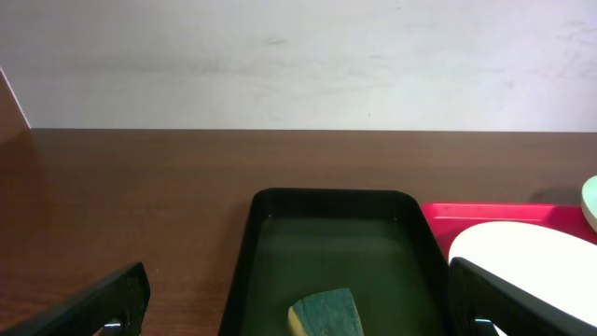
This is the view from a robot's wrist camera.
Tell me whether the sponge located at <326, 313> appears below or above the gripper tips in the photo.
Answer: The sponge located at <326, 313> appears below the gripper tips in the photo.
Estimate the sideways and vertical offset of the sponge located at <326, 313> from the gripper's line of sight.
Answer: Move the gripper 21 millimetres to the right and 130 millimetres down.
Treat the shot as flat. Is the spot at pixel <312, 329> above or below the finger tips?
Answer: In the shot, the spot at pixel <312, 329> is below the finger tips.
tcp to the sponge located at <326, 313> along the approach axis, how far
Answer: Roughly 89 millimetres ahead of the tips.
